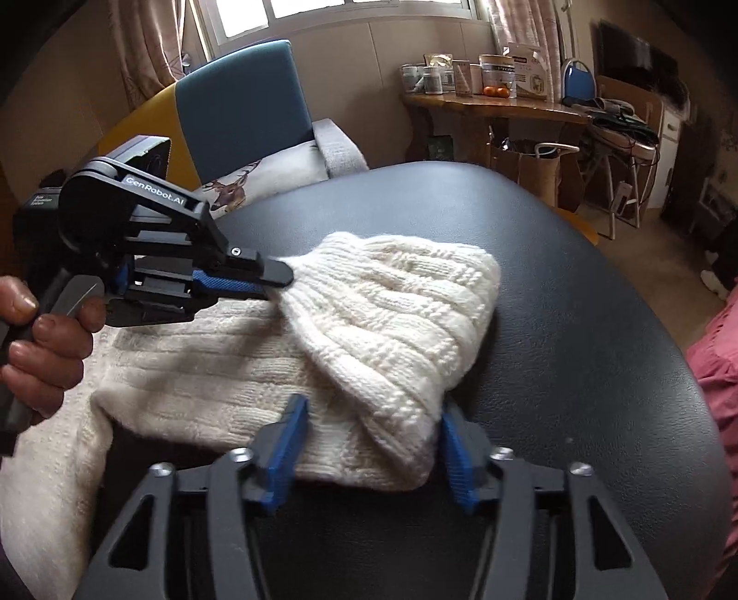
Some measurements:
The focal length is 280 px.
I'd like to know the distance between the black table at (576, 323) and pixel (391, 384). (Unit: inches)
4.7 in

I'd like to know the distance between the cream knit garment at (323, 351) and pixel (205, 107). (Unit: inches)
35.6 in

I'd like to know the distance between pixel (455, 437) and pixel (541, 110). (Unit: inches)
33.5 in

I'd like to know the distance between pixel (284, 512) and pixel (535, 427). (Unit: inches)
4.7 in

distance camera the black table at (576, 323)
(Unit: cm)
Roughly 13.3 cm.

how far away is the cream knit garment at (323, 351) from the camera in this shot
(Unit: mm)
It's roughly 122 mm from the lens.

